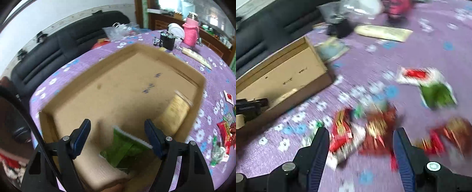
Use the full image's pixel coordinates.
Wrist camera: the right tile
For the box seen at <292, 74> and the red-and-white packet seen at <416, 74>, how much farther from the camera is the first, in centimeters? around 14.1 cm
For the green packet seen at <437, 93> and point <363, 189>, how much farther from the camera is the first, in centimeters? around 3.9 cm
For point <276, 45> and point <417, 80>, how much farther from the camera is the first, in centimeters? around 97.3 cm
For point <348, 131> and point <302, 183>, how much farther from the camera is the first, in centimeters? around 19.1 cm
For point <343, 22> and point <468, 104>, how much farther from the camera is the first, in centimeters? around 25.9 cm
Measure the green packet seen at <437, 93> to the box seen at <292, 74>, straight line. In centimeters, please. around 34.5 cm
For the log: distance between the red-and-white packet seen at <416, 74> and point <276, 45>, in centimeters? around 124.7 cm
